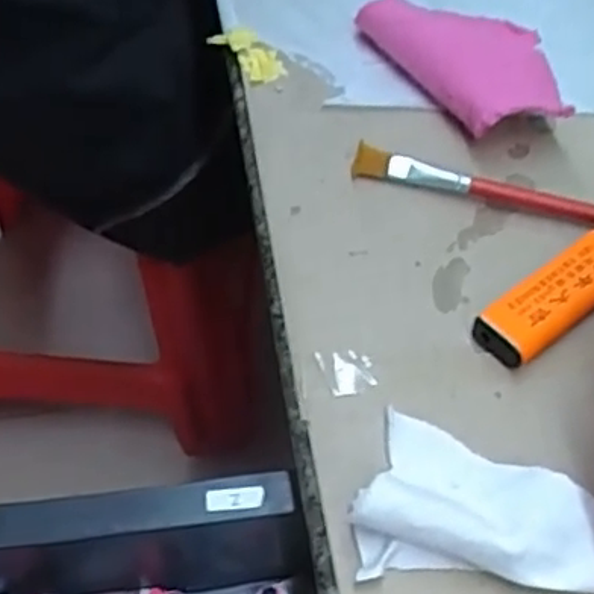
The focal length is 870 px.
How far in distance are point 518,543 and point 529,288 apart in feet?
0.33

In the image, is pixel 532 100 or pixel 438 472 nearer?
pixel 438 472

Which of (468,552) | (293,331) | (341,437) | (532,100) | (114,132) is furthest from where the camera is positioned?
(114,132)

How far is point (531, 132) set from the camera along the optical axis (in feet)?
1.26

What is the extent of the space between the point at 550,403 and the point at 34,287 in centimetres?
99.3

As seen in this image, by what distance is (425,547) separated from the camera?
0.26 meters

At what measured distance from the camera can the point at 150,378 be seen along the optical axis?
96.9 cm

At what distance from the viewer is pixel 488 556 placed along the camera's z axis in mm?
256

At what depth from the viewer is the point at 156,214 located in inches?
27.83

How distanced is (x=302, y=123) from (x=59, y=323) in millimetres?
837

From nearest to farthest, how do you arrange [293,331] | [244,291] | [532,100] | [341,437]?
[341,437]
[293,331]
[532,100]
[244,291]

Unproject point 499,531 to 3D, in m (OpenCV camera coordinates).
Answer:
(0.060, 0.069, 0.255)

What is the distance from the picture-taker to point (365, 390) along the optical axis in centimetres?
30.2

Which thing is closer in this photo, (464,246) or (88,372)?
(464,246)

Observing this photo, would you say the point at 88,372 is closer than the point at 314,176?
No

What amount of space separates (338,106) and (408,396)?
146mm

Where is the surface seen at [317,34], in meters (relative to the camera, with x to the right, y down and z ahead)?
(0.010, -0.126, 0.419)

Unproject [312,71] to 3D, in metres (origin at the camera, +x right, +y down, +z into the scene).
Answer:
(0.007, -0.102, 0.398)

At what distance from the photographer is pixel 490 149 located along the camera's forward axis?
1.231ft

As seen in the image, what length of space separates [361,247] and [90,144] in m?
0.38

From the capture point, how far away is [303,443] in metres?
0.29

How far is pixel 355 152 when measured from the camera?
36.2cm

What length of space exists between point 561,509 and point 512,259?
0.11 m
